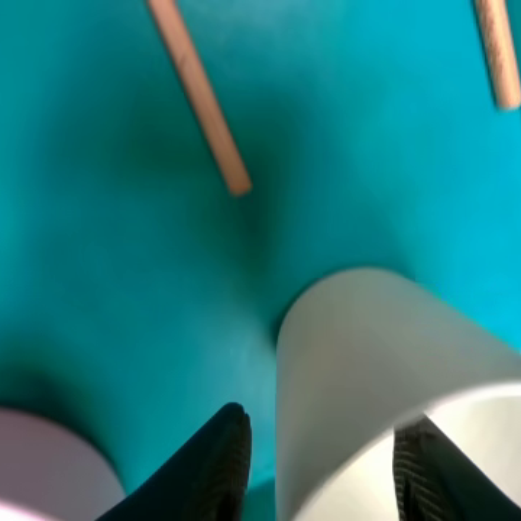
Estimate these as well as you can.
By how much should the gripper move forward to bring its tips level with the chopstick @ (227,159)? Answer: Still 2.6 inches.
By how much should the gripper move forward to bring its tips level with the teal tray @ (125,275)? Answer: Still 2.4 inches.
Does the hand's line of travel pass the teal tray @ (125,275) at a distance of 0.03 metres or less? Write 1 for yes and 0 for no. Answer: 0
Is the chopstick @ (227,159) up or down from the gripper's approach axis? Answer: The gripper should go up.
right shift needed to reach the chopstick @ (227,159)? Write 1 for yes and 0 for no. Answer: 0
